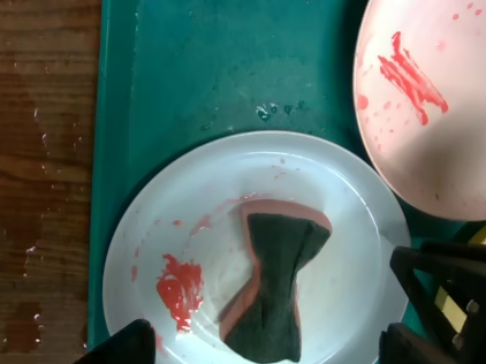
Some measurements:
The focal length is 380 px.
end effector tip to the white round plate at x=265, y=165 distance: 0.139 metres
